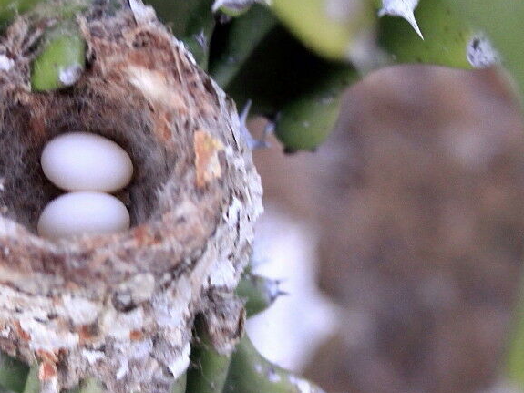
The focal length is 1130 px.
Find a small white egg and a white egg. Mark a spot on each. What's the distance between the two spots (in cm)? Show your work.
Small white egg: pixel (83, 215), depth ≈ 15.3 cm
White egg: pixel (86, 163), depth ≈ 15.8 cm
Offset across the image ≈ 0.7 cm
Depth offset = 15.8 - 15.3 = 0.5 cm
Total distance = √(offset across the image² + depth offset²) = √(0.7² + 0.5²) = 0.9 cm
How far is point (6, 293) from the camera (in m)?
0.13
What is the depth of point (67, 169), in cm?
15.9
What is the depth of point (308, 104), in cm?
17.1
